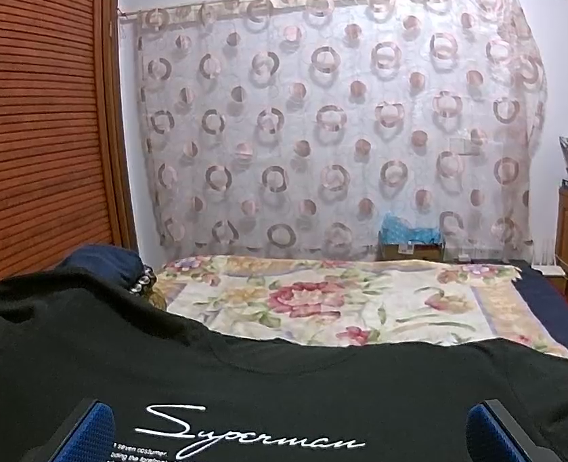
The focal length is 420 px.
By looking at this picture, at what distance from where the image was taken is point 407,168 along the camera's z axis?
217.4 cm

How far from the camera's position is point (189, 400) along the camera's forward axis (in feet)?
1.202

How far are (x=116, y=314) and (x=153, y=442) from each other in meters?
0.144

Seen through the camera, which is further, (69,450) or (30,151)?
(30,151)

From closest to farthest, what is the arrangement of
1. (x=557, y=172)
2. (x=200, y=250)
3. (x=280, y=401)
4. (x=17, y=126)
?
(x=280, y=401)
(x=17, y=126)
(x=557, y=172)
(x=200, y=250)

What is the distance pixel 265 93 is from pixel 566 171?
1.709 metres

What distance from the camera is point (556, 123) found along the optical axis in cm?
195.9

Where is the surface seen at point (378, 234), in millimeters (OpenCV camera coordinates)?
(501, 15, 2267)

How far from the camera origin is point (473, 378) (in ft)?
1.193

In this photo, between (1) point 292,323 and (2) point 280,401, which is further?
(1) point 292,323

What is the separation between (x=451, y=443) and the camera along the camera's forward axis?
0.285m

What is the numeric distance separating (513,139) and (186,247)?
1953mm

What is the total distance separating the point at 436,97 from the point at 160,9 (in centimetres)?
167.1

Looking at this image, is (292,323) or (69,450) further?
(292,323)

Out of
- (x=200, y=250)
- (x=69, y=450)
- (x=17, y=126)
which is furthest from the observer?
(x=200, y=250)

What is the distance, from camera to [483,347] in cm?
41.2

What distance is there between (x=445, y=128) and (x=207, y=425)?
209.5 cm

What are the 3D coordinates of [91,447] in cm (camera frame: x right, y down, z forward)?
(-5.2, 5.7, 9.7)

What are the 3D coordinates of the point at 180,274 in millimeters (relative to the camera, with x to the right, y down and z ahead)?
(-390, 160, 1587)

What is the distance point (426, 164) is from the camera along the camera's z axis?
214.5 cm

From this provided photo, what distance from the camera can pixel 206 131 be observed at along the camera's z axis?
2388mm

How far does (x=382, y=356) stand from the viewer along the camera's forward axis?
42.6 centimetres

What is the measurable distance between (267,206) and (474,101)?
1.257m
